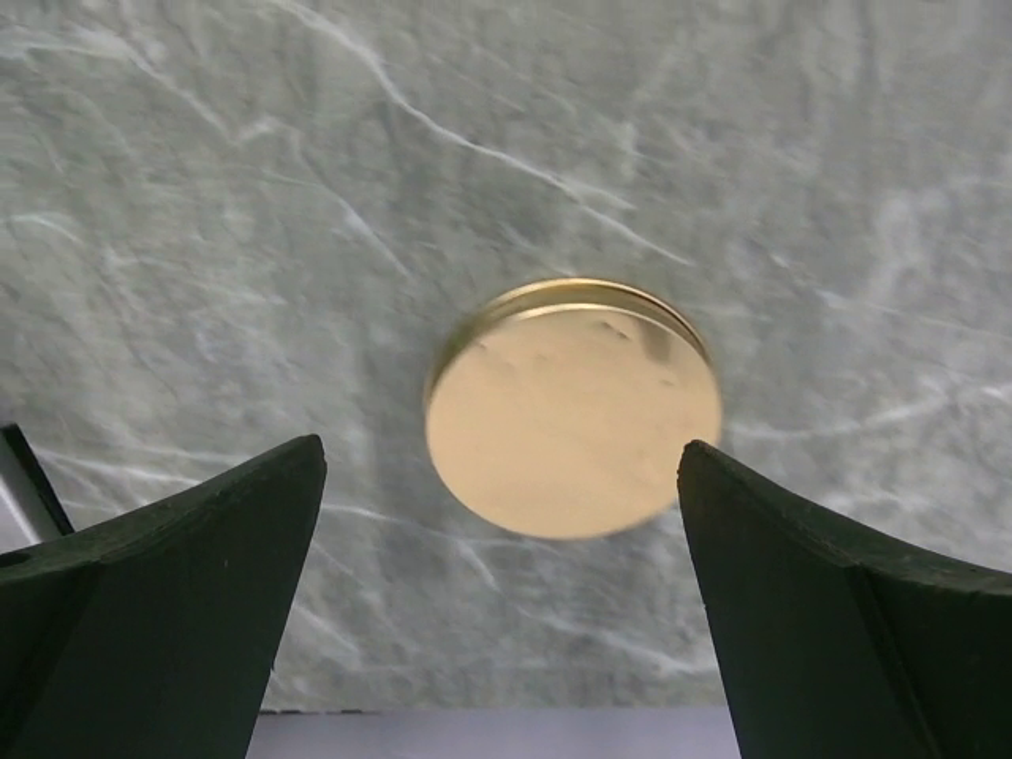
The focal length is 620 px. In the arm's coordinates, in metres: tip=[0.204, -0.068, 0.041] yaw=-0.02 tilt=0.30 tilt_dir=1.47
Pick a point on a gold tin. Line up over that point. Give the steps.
Gold tin: at (571, 391)
Spot straight below the gripper: (497, 403)
Gap right in the image: about 0.019 m
Gap up in the image: about 0.003 m
Image right, in the arm's axes = (cos(yaw), sin(yaw)) = (cos(-0.02), sin(-0.02)) = (1.000, -0.020)
Image up, in the arm's axes = (-sin(yaw), cos(yaw)) = (0.020, 1.000)
Move = gap right * image right + gap up * image up = 0.019 * (1.000, -0.020) + 0.003 * (0.020, 1.000) = (0.019, 0.003) m
Target = tip + move = (0.204, -0.068) + (0.019, 0.003) = (0.223, -0.065) m
Distance to move = sqrt(0.019^2 + 0.003^2) = 0.019 m
Lined up before moving (within 0.02 m)? 0.019 < 0.02, so yes
